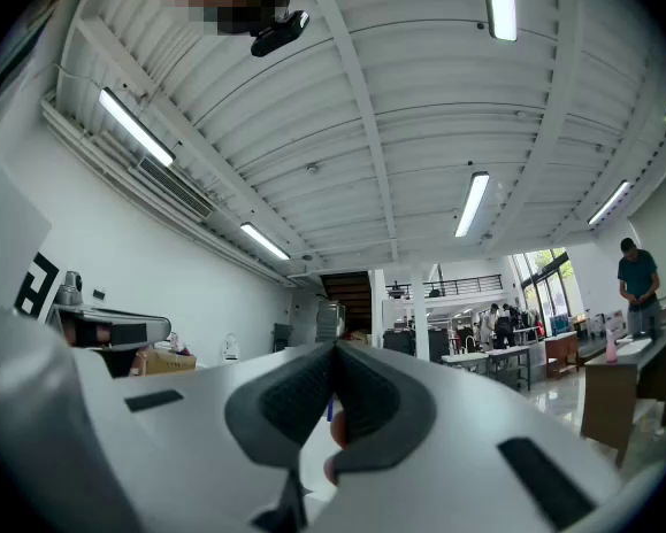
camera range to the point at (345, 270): 415 cm.
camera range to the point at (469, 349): 262 cm.
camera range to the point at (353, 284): 476 cm.
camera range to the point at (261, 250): 397 cm.
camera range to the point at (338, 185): 212 cm.
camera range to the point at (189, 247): 272 cm.
